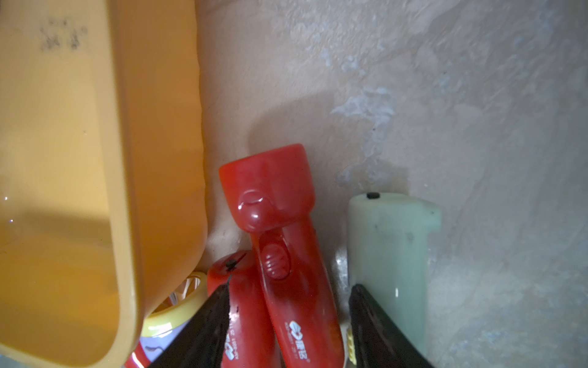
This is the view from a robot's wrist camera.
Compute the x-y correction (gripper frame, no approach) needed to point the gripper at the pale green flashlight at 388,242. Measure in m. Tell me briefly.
Go 0.041 metres to the right and 0.027 metres up.
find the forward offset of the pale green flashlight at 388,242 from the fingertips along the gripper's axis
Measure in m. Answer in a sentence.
Along where the gripper points, the separation between its tips and the pale green flashlight at 388,242 is 0.006 metres.
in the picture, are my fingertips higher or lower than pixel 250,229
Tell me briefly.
In the picture, the fingertips appear lower than pixel 250,229.
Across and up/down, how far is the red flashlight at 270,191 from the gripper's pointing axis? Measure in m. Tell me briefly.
Go 0.010 metres to the left and 0.044 metres up.
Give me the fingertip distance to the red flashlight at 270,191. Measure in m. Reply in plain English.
Distance from the fingertips to the red flashlight at 270,191: 0.048 metres.
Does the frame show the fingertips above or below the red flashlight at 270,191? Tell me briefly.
In the frame, the fingertips are below the red flashlight at 270,191.
